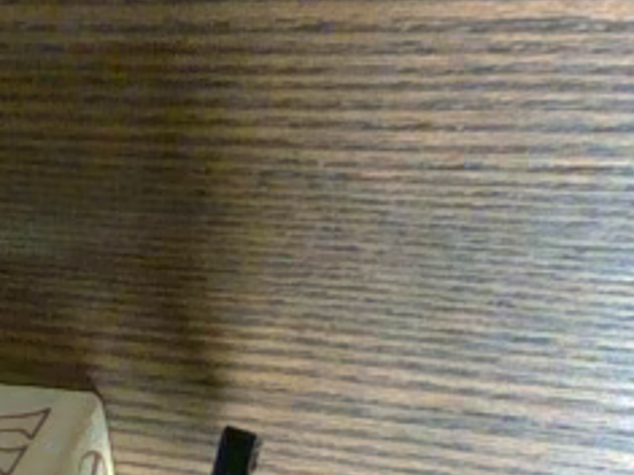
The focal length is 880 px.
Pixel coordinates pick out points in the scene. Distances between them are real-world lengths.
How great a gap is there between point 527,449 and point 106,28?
6.5cm

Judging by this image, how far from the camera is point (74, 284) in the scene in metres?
0.101

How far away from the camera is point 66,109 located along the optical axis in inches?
3.62

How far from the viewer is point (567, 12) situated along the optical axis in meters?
0.084

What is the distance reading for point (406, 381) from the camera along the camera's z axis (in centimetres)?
10.2

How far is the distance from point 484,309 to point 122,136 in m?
0.042

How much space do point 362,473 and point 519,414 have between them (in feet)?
0.063

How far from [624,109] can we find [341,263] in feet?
0.099

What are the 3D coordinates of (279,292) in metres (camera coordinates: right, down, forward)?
(-0.005, 0.006, 0.099)

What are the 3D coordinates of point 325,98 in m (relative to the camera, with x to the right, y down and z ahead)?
(0.000, -0.014, 0.089)

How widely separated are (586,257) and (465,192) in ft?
0.043

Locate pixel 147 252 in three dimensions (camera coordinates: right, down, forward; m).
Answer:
(-0.019, 0.002, 0.098)

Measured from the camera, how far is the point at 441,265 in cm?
9.6

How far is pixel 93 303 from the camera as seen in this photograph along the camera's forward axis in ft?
0.334

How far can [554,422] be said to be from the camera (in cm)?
10.2

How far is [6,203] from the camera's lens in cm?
9.8

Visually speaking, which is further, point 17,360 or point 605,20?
point 17,360

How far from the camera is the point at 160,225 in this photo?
0.317ft

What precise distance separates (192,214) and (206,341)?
16 mm

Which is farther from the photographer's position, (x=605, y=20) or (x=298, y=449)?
(x=298, y=449)
